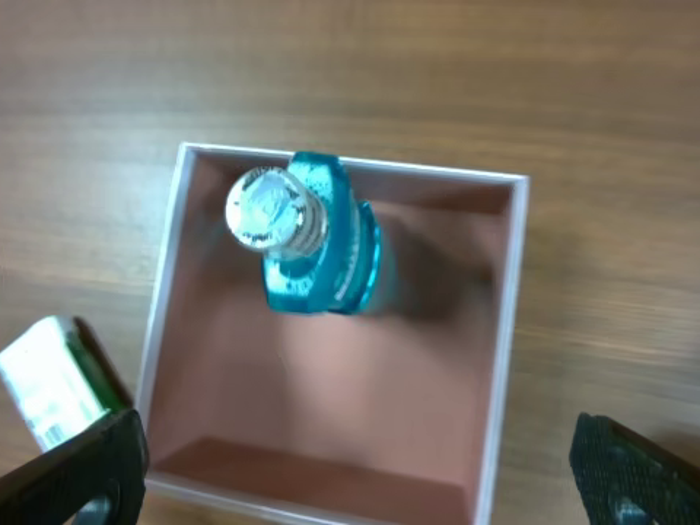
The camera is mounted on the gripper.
**To grab the box at [47, 382], do I steer left or right?**
left

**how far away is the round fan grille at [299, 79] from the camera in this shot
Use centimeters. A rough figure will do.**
not found

